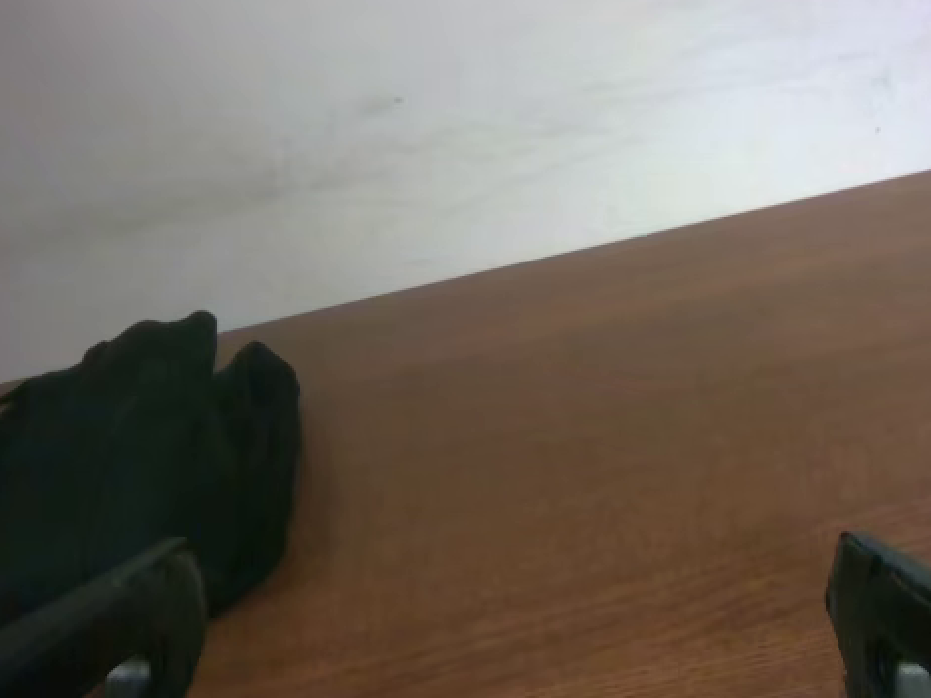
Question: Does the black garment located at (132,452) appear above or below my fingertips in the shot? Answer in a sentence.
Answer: The black garment located at (132,452) appears above the fingertips in the shot.

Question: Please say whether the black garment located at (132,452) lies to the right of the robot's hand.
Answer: no

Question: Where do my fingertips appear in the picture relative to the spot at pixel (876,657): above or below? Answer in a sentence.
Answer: In the picture, the fingertips are above the spot at pixel (876,657).

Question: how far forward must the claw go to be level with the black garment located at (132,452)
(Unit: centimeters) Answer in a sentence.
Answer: The gripper's remaining advance to be level with the black garment located at (132,452) is 19.3 cm.

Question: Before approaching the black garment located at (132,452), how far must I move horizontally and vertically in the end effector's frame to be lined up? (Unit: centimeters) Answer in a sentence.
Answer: To center the black garment located at (132,452) on the tool axis, the gripper moves 19.5 cm left and 12.0 cm down.

